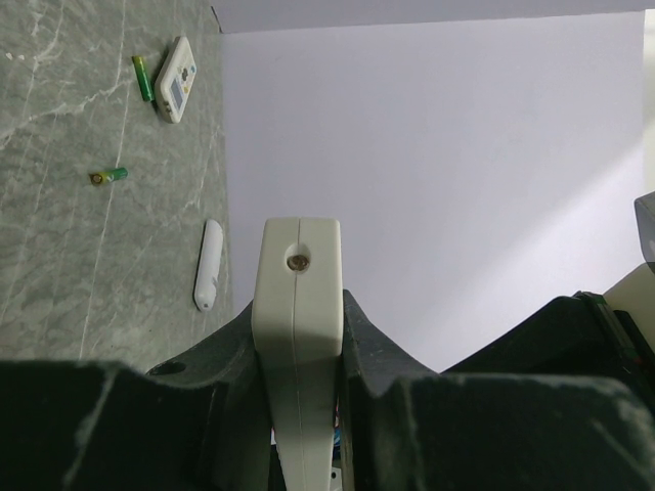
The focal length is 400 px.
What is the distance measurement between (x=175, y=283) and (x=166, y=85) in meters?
0.223

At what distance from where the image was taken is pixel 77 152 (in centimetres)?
29.9

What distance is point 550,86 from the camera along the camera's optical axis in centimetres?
82.3

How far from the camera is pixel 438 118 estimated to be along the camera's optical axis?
0.817 m

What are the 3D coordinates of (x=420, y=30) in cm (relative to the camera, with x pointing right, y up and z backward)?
(19.5, 45.2, -82.4)

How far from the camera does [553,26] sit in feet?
2.718

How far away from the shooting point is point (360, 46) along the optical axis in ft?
2.695

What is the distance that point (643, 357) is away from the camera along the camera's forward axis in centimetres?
14.0

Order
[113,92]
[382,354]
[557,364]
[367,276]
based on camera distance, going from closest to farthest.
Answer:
[382,354], [557,364], [113,92], [367,276]

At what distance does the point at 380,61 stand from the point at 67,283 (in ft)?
2.427

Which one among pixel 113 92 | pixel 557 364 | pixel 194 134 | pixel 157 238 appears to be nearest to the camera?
pixel 557 364

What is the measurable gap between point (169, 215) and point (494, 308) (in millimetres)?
644

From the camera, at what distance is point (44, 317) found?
0.832 feet

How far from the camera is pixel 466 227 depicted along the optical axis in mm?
810

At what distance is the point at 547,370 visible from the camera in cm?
15.3

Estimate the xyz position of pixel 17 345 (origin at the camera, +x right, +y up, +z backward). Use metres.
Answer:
(-0.179, -0.057, -0.230)

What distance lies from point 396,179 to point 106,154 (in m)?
0.578

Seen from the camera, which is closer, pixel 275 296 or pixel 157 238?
pixel 275 296

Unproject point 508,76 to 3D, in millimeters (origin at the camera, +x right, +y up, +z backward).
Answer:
(377, 356, -822)

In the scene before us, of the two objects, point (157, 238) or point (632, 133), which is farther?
point (632, 133)

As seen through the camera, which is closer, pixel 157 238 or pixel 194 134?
pixel 157 238

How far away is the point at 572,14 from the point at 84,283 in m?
1.015

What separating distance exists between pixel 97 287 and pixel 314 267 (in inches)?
11.06
